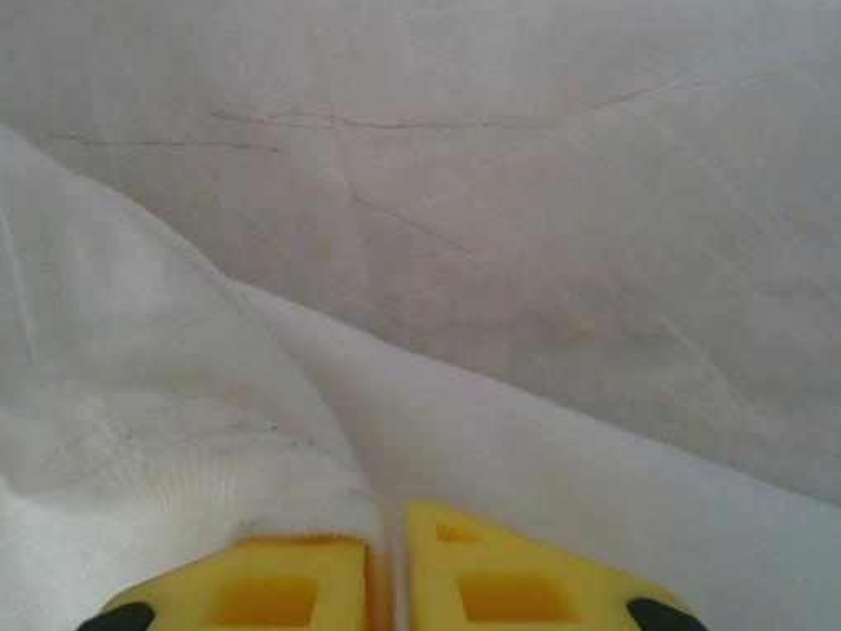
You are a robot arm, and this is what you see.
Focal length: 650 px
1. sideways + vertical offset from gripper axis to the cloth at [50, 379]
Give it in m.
left 0.062; up 0.005
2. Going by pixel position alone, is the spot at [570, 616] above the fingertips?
no
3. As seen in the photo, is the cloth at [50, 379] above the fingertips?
yes
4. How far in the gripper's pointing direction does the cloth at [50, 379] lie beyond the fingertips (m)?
0.032
